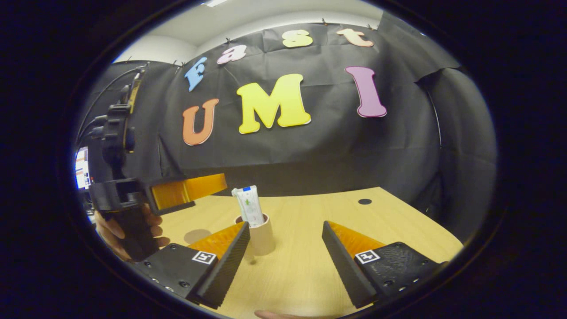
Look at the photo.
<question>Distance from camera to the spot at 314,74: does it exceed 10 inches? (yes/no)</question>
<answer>yes</answer>
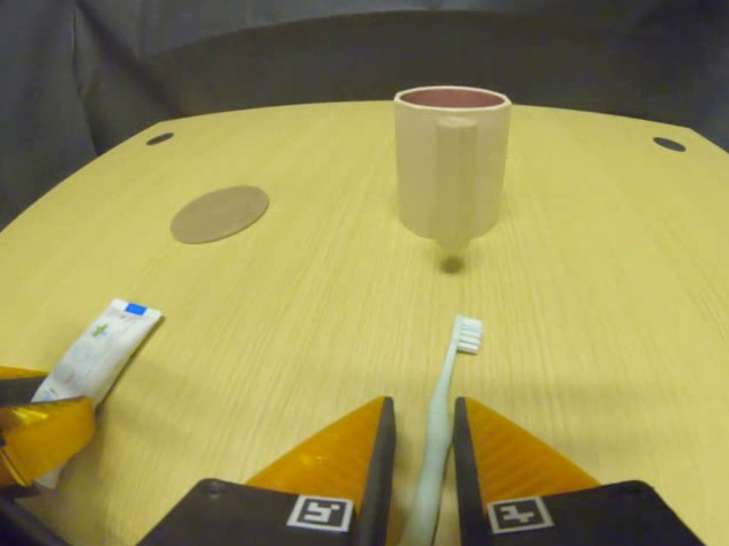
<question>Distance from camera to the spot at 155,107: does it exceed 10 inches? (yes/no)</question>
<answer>yes</answer>
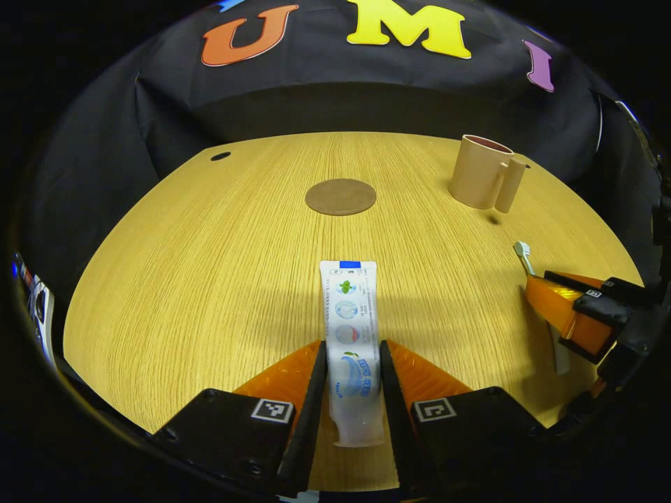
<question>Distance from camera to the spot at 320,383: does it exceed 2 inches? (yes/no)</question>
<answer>yes</answer>
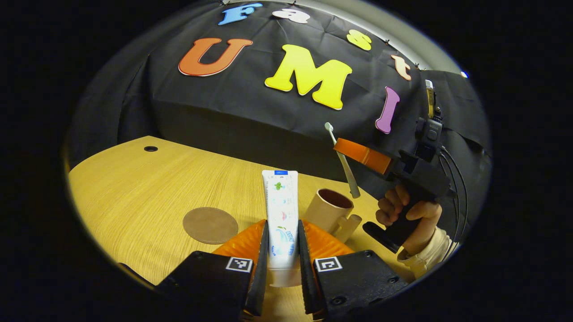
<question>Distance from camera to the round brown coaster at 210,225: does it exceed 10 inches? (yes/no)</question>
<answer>no</answer>
